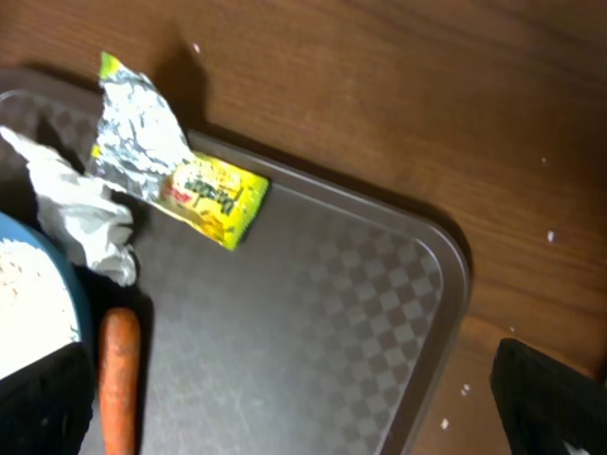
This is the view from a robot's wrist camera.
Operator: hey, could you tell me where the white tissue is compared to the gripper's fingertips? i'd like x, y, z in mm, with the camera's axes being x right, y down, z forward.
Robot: (-138, -38, 193)
